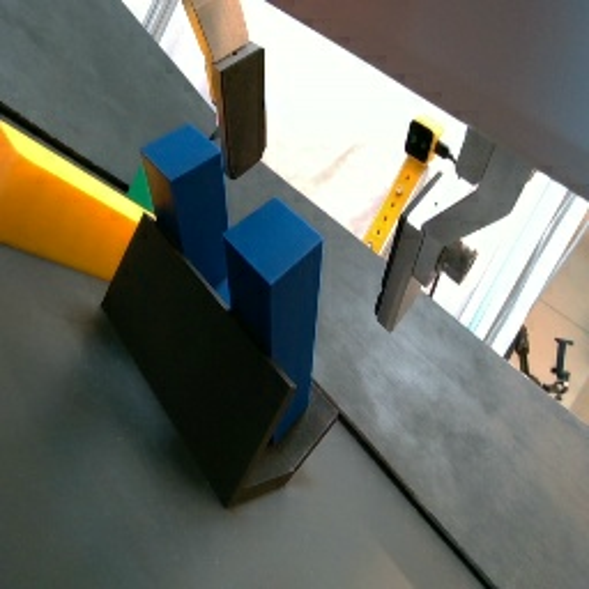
From the look of it, pixel (551, 233) is 48.3 cm from the camera.
Looking through the camera, pixel (72, 369) is about 15.1 cm away.
Taking depth into account, pixel (176, 332) and pixel (72, 369) are 4.6 cm apart.
Between pixel (176, 332) and pixel (477, 47), the one lying at greater depth is pixel (176, 332).
The camera is separated from pixel (295, 162) by 70.1 cm.
Pixel (387, 346) is at a depth of 42.3 cm.
The depth of pixel (507, 383) is 40.5 cm.
